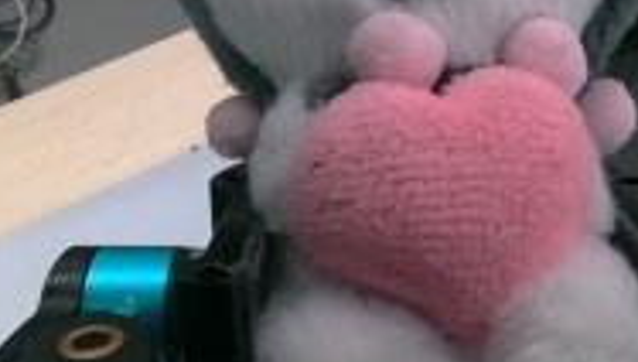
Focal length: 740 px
Depth estimate for the spot at (x=267, y=5), please. Report lengths in cm. Roughly is fine. Number only. Answer: 7
Depth reading at the spot at (x=591, y=63) in cm? Roughly is fine. Number only. Answer: 7
Say how far the spot at (x=87, y=80) is from the spot at (x=591, y=63). Report lengths in cm. Roughly is fine. Number only. Answer: 34
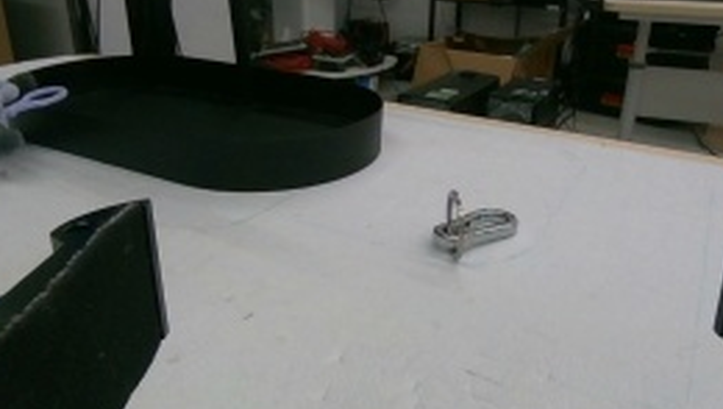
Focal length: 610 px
Depth estimate for the spot at (x=482, y=20), please. Report lengths in cm. Roughly is fine. Number only. Answer: 312
Depth reading at the spot at (x=671, y=349) in cm? Roughly is fine. Number only. Answer: 21
Say how far the spot at (x=390, y=379) is from the spot at (x=432, y=20). Report lengths in cm. Roughly is fine. Number only. Answer: 327
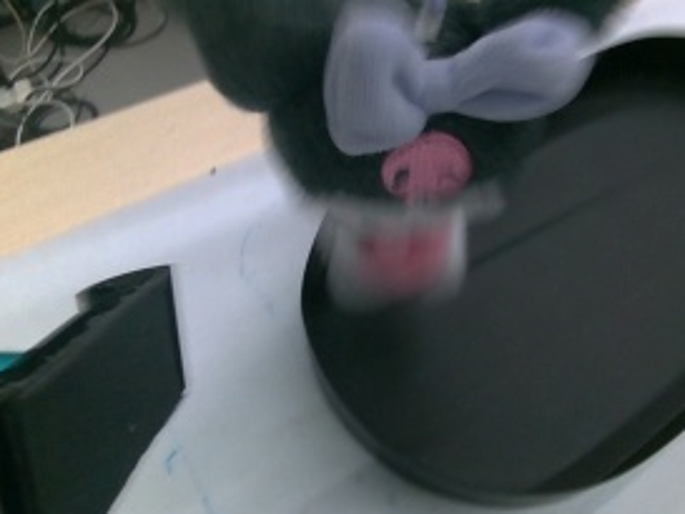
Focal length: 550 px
Depth estimate for the spot at (x=61, y=144), please. Report lengths in cm. Roughly is fine. Number only. Answer: 30
Depth reading at the spot at (x=139, y=472) in cm? Roughly is fine. Number only. Answer: 19
Say how far the spot at (x=61, y=144) is from the spot at (x=61, y=89). Report lengths in cm. Roughly is fine. Number only. Answer: 106
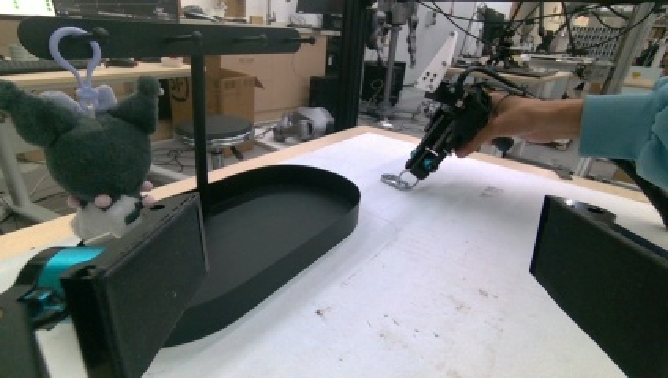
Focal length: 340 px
Depth estimate for the spot at (x=476, y=222), please. Report lengths in cm. Roughly is fine. Number only. Answer: 41
Depth reading at the spot at (x=276, y=90) in cm? Roughly is fine. Number only. Answer: 316
Say how far the spot at (x=276, y=90) is from the spot at (x=52, y=331). Report lengths in cm. Roughly is fine. Number only. Answer: 312
